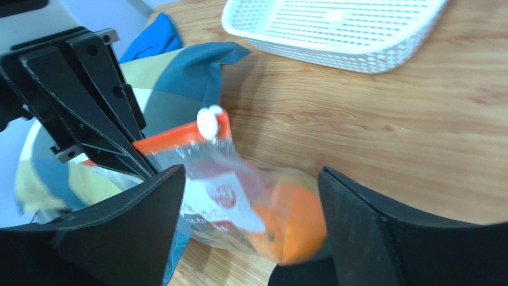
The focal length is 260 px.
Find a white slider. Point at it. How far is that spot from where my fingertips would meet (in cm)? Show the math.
Where the fingertips would meet: pixel (249, 171), depth ≈ 14.9 cm
White slider: pixel (209, 121), depth ≈ 14.6 cm
Forward = object depth − fingertip depth = 14.6 − 14.9 = -0.3 cm
Right of the fingertips ≈ -2.3 cm
Down from the fingertips ≈ -2.9 cm
Straight-line distance = √(forward² + right² + down²) = √((-0.3)² + (-2.3)² + (-2.9)²) = 3.7 cm
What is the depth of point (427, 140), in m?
0.304
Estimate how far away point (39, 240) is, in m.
0.050
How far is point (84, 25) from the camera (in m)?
0.800
